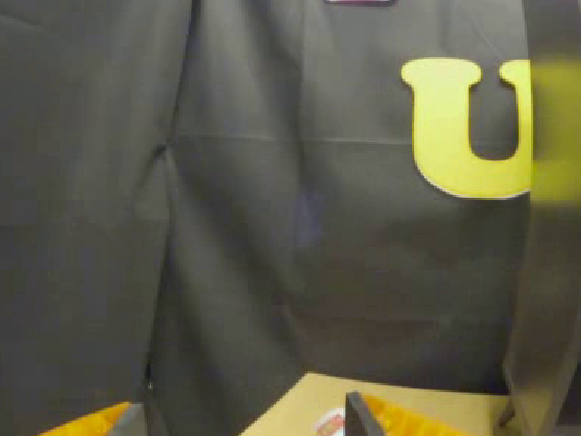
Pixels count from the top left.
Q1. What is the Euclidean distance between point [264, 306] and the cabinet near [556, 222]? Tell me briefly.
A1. Just about 0.699 m.

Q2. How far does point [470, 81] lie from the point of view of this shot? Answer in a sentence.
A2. The depth is 0.904 m.

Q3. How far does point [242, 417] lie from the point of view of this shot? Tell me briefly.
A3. 1.071 m, roughly.

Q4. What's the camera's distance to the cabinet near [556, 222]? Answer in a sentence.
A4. I'd estimate 0.530 m.

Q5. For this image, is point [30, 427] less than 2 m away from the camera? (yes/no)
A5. Yes

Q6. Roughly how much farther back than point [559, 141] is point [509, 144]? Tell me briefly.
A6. Estimated 0.361 m.

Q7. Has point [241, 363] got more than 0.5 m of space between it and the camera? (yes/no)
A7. Yes

